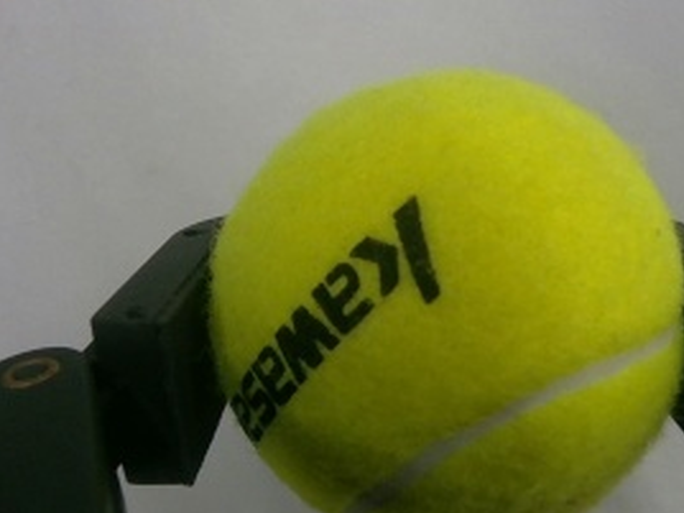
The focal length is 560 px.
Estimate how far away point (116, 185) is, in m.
0.16
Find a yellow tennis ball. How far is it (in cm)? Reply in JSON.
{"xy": [450, 287], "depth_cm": 6.2}
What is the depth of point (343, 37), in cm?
15.8
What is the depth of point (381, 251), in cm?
6.4
